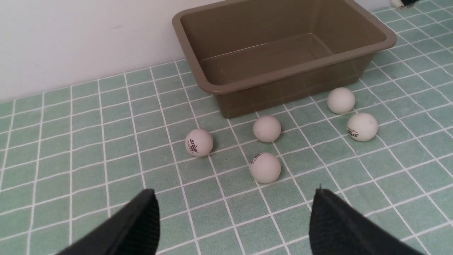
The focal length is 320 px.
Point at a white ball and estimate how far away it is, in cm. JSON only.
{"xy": [362, 122], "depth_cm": 43.6}
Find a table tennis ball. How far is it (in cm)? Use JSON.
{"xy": [264, 165], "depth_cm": 39.9}
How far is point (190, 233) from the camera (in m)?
0.382
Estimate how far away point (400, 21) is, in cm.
66.0
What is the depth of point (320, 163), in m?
0.438
